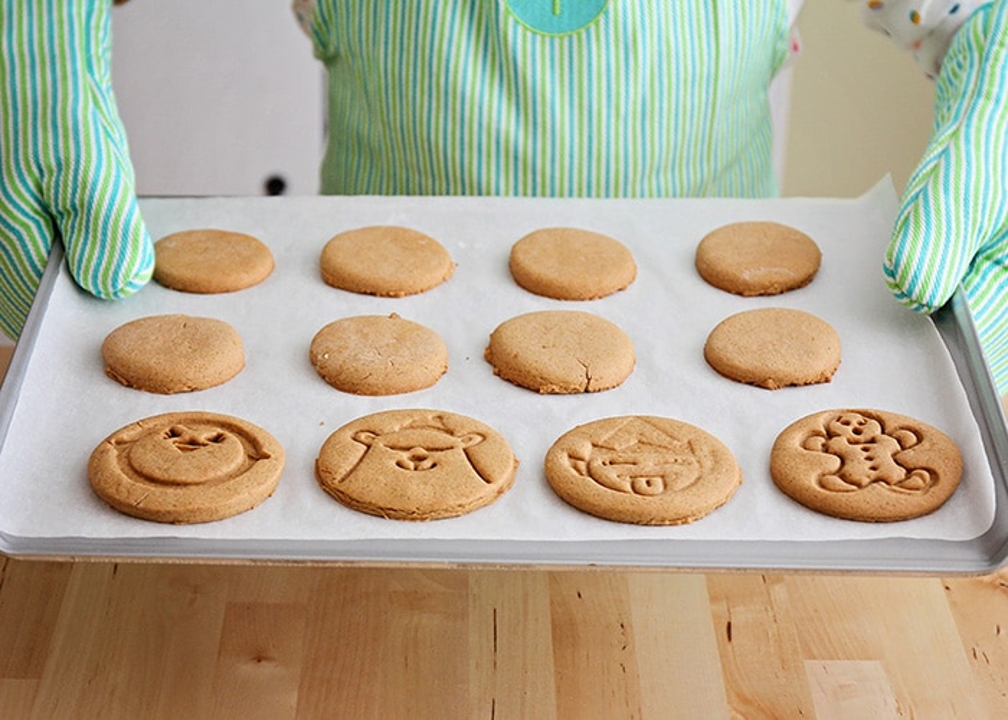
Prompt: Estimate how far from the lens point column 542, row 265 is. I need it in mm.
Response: 919 millimetres

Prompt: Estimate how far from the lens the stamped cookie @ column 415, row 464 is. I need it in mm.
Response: 800 millimetres

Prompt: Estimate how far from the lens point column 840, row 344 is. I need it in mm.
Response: 871 millimetres

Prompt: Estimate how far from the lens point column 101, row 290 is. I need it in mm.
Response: 884 millimetres

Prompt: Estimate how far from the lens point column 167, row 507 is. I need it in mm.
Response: 769 millimetres

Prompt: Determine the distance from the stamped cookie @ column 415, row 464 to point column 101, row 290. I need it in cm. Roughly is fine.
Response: 18 centimetres

